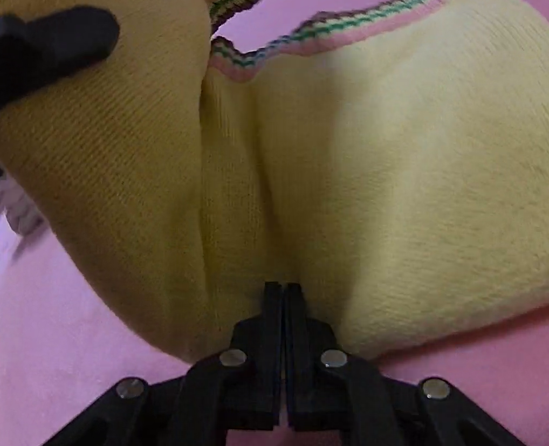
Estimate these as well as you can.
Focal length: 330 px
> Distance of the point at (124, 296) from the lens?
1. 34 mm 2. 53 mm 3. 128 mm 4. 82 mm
4. 82 mm
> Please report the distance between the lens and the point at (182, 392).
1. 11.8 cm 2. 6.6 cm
2. 6.6 cm
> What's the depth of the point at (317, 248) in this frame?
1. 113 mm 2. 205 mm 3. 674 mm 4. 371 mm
1. 113 mm
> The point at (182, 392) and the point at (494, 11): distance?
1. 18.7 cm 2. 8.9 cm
1. 18.7 cm
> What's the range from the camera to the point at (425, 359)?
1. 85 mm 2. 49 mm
1. 85 mm
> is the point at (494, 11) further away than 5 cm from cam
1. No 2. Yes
2. Yes
